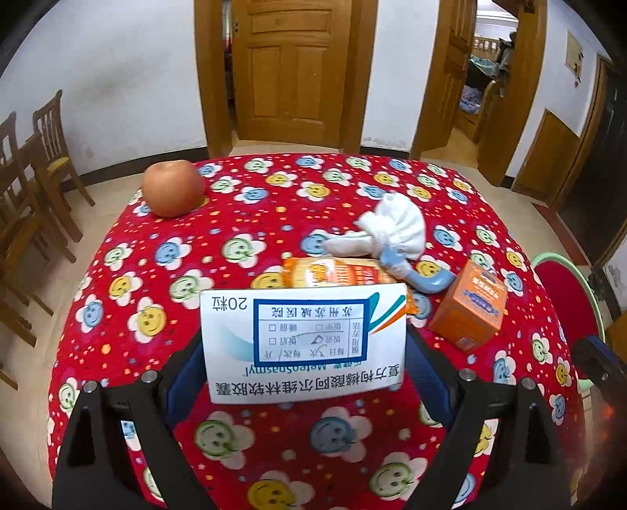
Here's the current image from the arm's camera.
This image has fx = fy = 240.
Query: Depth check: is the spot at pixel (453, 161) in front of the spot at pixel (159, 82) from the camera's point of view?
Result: Nope.
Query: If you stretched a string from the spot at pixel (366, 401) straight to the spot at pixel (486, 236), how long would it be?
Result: 252 millimeters.
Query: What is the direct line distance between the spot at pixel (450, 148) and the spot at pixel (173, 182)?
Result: 2535 millimeters.
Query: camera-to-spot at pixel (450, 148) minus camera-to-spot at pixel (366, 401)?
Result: 1803 millimeters.
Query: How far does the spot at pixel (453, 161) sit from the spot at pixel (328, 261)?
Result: 2149 millimeters.
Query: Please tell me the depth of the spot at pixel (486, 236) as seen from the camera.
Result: 248 millimeters.
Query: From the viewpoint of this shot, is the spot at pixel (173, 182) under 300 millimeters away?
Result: Yep.
